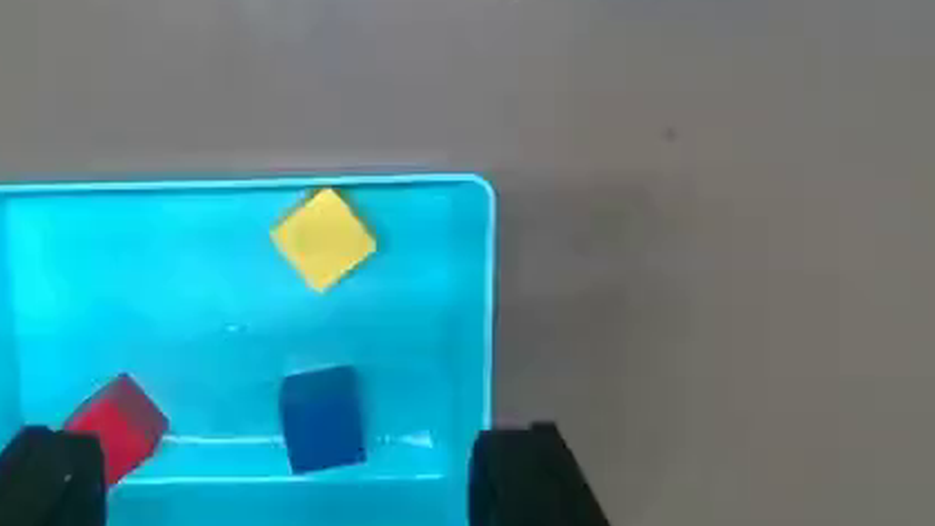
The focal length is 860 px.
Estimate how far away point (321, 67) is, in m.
0.569
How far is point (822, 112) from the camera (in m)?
0.576
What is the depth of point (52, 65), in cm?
56.7
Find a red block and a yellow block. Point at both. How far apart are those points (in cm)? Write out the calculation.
Red block: at (121, 417), depth ~ 54.5 cm
Yellow block: at (323, 239), depth ~ 52.7 cm
Gap across the image ~ 17.3 cm
Depth gap = 54.5 - 52.7 = 1.8 cm
Straight-line distance = sqrt(gap across the image**2 + depth gap**2) = sqrt(17.3**2 + 1.8**2) = 17.4 cm
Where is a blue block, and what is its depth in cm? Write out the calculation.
Location: (319, 397)
Edges: (315, 371), (331, 467)
Size in the image = sqrt((331 - 315)**2 + (467 - 371)**2) = 97 px
Physical size ~ 6.4 cm
Depth = focal length * physical size / size in the image = 860 * 6.4 / 97 = 56.7 cm
